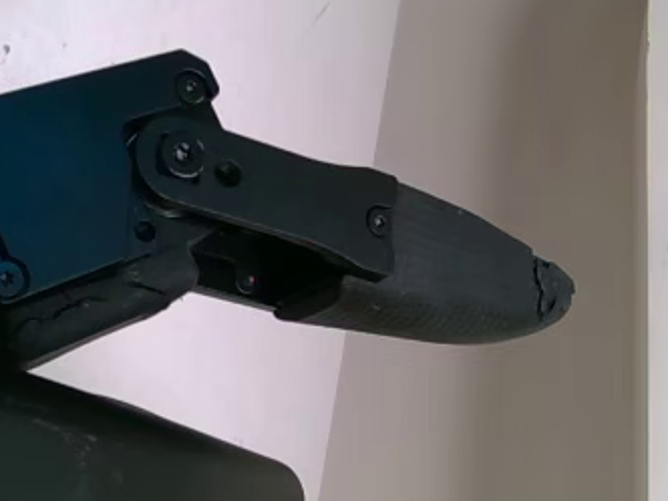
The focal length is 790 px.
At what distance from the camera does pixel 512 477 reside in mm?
834

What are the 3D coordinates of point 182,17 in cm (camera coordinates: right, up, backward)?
(-8.2, 12.6, -42.2)

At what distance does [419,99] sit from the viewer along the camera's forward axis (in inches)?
41.70

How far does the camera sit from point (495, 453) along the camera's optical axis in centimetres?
84.7

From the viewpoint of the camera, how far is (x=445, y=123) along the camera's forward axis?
108.3 centimetres

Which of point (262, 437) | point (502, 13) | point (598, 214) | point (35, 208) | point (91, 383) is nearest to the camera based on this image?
point (35, 208)

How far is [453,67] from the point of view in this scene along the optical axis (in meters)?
1.108

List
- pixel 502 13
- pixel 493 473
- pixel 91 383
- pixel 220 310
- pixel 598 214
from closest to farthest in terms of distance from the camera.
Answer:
pixel 91 383 → pixel 220 310 → pixel 493 473 → pixel 598 214 → pixel 502 13

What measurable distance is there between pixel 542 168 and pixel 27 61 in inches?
32.38

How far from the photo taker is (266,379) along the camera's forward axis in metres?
0.566

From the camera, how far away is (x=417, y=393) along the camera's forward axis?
0.886 meters

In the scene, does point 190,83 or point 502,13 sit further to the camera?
point 502,13

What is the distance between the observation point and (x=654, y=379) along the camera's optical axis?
0.738 meters

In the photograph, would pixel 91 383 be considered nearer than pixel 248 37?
Yes

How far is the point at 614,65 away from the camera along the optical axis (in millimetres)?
1096

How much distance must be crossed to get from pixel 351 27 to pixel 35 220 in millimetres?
695

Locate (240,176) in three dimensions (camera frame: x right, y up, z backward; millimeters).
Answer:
(-11, 9, -94)

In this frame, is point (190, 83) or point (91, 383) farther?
point (91, 383)

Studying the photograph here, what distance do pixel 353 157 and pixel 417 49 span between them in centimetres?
33.4

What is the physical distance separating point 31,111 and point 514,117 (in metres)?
1.038

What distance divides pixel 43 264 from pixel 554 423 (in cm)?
83.7

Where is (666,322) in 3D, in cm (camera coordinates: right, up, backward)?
(30.1, -6.7, -76.1)
